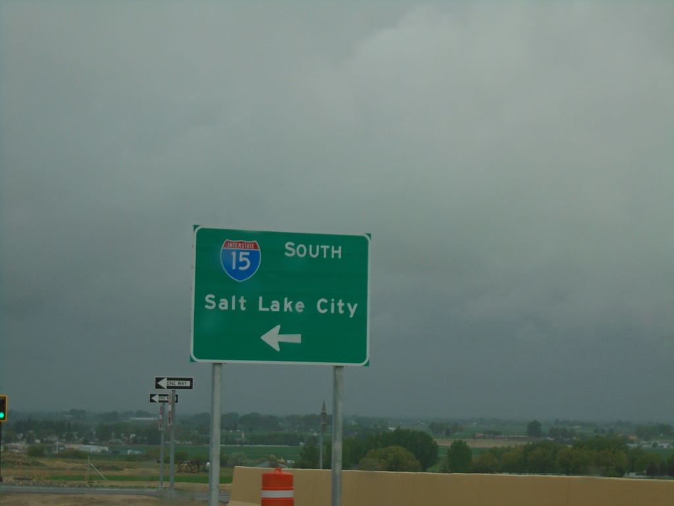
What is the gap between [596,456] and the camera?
18625mm

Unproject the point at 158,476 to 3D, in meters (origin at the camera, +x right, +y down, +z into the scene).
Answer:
(-10.69, 13.37, 53.97)

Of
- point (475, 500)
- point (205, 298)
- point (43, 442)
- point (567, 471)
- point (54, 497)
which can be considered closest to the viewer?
point (205, 298)

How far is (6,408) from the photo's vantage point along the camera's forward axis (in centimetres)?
3262

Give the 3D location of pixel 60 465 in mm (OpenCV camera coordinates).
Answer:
(-15603, 11995, 50969)

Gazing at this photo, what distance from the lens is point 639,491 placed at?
40.8ft

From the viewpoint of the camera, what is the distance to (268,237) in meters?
11.8

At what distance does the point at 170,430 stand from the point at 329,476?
14556 millimetres

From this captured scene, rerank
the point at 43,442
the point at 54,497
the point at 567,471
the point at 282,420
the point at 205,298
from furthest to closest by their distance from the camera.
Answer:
the point at 43,442
the point at 54,497
the point at 282,420
the point at 567,471
the point at 205,298

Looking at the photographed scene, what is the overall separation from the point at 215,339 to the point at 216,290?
0.62m

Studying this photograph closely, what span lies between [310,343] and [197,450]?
34.5m

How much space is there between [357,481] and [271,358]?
5.65 meters

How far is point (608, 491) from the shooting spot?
41.7 ft

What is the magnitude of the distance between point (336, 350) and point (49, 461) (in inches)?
1695

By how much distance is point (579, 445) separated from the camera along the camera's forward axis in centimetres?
2194

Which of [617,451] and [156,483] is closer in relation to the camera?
[617,451]

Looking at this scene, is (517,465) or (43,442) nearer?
(517,465)

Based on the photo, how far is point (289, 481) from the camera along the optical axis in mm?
11961

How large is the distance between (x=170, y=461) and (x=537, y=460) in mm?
11588

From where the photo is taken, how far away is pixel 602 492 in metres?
12.8

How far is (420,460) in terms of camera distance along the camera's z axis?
950 inches

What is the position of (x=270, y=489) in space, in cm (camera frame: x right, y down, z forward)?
(-87, 310, 1184)

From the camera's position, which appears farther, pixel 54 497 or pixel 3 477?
pixel 3 477
